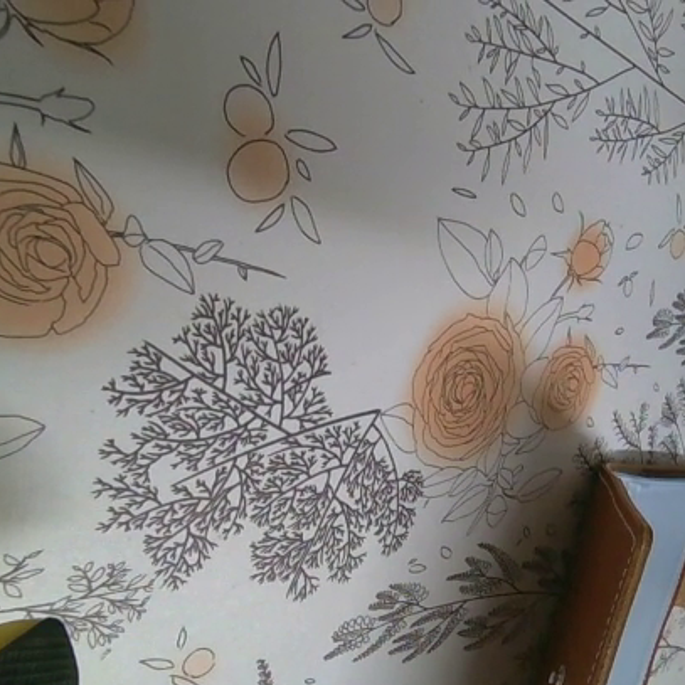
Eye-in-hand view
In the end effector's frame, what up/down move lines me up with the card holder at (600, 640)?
5.1 cm down
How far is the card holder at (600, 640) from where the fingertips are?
~9.0 cm
